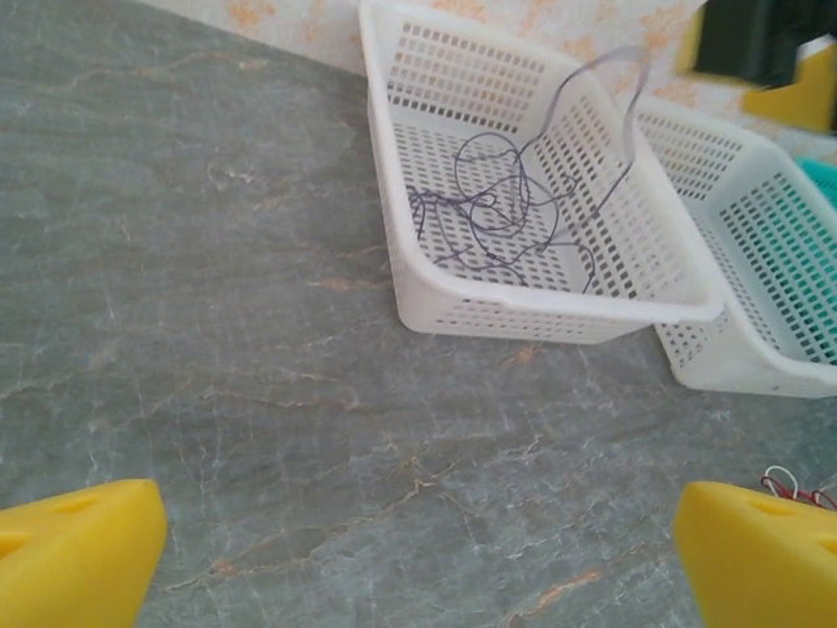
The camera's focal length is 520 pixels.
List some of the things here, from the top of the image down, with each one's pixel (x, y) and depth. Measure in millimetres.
white plastic basket: [438, 80], 536 mm
teal plastic basket: [824, 174], 661 mm
purple string: [502, 209], 519 mm
white plastic basket: [772, 233], 607 mm

